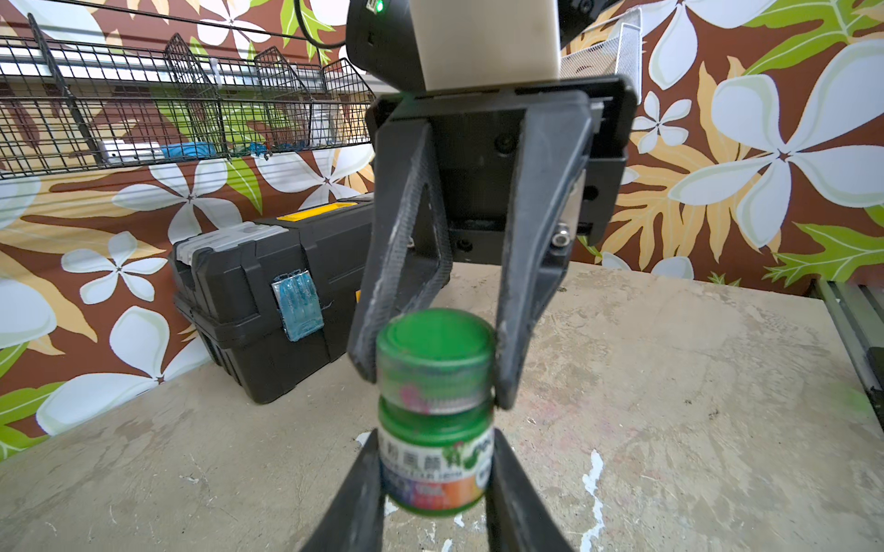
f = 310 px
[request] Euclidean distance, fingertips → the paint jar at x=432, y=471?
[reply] 2.8cm
